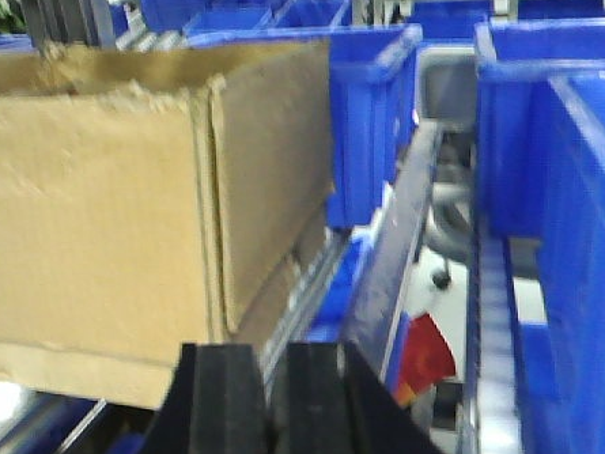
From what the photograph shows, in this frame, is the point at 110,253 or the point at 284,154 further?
the point at 284,154

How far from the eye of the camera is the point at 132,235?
36.5 centimetres

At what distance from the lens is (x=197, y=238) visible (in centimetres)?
35.8

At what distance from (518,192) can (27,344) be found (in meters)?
0.465

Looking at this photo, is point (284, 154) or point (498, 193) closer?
point (284, 154)

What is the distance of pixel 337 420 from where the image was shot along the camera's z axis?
0.099m

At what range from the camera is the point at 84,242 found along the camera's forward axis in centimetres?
37.5

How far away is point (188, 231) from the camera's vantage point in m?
0.358

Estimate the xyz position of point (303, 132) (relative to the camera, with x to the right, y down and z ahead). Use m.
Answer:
(0.001, -0.074, 0.528)

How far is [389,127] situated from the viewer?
70.4 cm

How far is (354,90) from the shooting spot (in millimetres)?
643

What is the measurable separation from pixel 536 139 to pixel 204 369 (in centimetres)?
58.9

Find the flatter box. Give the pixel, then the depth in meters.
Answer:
[10,366], 0.430 meters

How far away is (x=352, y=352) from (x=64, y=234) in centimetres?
30.0

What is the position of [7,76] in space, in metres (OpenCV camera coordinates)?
(-0.302, -0.154, 0.675)

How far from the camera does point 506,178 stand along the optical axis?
65.9 cm

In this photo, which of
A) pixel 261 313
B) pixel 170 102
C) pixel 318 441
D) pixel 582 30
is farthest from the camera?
pixel 582 30

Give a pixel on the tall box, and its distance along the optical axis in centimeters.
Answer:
(38, 218), 37.6 centimeters

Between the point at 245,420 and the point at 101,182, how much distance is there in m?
0.287
